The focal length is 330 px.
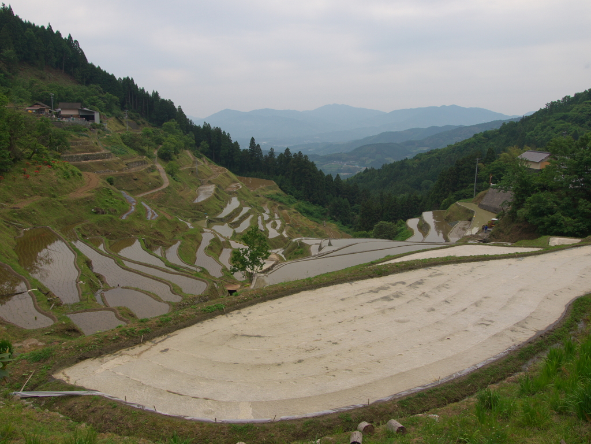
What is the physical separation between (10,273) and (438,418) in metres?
18.7

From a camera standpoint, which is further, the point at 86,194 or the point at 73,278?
the point at 86,194

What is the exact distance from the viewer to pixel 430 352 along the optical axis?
8867 mm

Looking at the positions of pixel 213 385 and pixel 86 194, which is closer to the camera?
pixel 213 385

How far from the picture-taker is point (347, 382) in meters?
7.65

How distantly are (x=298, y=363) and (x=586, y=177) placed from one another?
26.6 m

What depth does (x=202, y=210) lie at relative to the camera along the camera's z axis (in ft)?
162

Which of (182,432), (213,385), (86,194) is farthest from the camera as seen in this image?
(86,194)

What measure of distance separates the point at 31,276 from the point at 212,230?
23821 mm

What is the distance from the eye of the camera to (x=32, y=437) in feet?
16.8

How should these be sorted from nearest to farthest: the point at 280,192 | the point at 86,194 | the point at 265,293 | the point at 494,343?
the point at 494,343
the point at 265,293
the point at 86,194
the point at 280,192

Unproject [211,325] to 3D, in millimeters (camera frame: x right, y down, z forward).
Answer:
(-2552, 3149, 10133)

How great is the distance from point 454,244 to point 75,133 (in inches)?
1976

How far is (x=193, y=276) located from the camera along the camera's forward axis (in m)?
22.1

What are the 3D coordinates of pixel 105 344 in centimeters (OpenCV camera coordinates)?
(-499, 322, 878)

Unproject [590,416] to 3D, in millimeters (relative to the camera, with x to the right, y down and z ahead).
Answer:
(4588, 3024, 5191)

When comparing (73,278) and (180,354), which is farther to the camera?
(73,278)

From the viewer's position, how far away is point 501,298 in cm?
1230

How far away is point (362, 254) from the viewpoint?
22625 mm

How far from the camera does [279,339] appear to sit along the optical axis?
9.47 metres

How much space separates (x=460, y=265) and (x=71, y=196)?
30806 millimetres

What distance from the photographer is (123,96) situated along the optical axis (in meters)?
79.8

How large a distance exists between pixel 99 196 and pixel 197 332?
2690 centimetres
